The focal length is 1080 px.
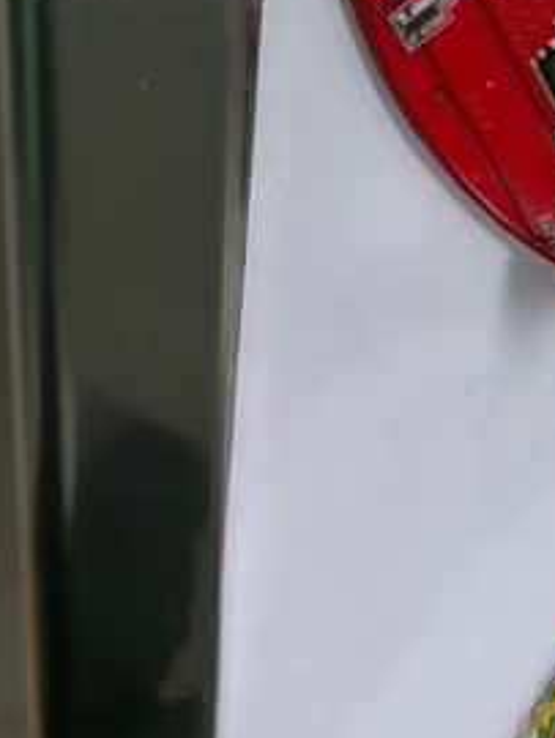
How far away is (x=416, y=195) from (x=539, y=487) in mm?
44

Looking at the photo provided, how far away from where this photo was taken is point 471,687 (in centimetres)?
14.7

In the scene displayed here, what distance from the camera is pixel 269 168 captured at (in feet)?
0.347

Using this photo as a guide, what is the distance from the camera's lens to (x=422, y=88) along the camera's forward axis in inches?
4.21

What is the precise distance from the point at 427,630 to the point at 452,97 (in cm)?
6.7

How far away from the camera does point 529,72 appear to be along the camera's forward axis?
0.361 feet

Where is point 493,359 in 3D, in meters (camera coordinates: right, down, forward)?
(0.024, -0.001, 0.126)

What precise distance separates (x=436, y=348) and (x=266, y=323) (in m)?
0.021

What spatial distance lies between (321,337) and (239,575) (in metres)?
0.029

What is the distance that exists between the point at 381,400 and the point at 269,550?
0.021 meters

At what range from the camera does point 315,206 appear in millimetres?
110

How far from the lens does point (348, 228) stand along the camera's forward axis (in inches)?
4.41

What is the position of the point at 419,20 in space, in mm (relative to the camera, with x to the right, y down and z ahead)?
(13, -33, 104)

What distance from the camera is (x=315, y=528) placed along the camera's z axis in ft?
0.412

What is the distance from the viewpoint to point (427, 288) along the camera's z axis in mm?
119

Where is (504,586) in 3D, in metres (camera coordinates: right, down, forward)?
(0.028, 0.027, 0.141)

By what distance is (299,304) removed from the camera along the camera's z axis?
0.372ft
